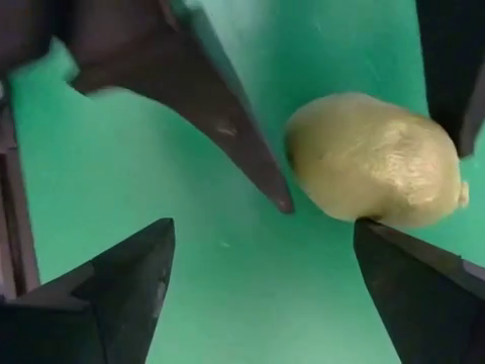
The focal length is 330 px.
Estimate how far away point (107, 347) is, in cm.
6.2
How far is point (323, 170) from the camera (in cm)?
10.6
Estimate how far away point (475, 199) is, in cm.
13.7
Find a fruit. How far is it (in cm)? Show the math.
Position in the image: (376, 157)
Edges: (286, 147), (460, 172)
Size in pixels = √((460 - 286)² + (172 - 147)²) = 176 px
Real size ≈ 5.6 cm
Distance = focal length · real size / size in pixels = 330 · 5.6 / 176 = 10.5 cm
